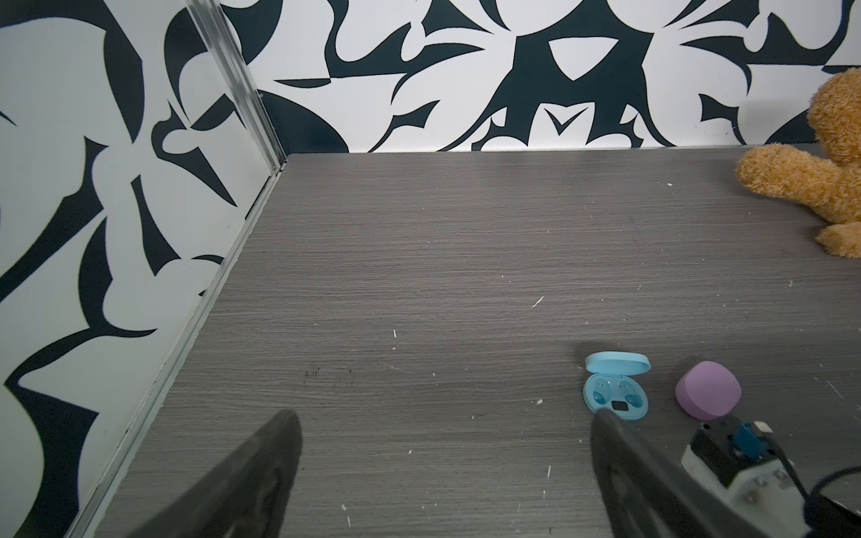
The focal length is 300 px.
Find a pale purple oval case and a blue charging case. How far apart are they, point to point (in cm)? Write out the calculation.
Pale purple oval case: at (706, 389), depth: about 29.7 cm
Blue charging case: at (611, 391), depth: about 30.4 cm
Gap across the image: about 9.1 cm
Depth gap = 30.4 - 29.7 = 0.7 cm
Total distance = sqrt(gap across the image^2 + depth gap^2) = sqrt(9.1^2 + 0.7^2) = 9.1 cm
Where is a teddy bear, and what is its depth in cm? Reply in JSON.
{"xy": [778, 171], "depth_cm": 46.7}
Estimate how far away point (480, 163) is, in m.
0.592
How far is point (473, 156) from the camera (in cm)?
60.8
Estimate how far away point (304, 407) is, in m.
0.315
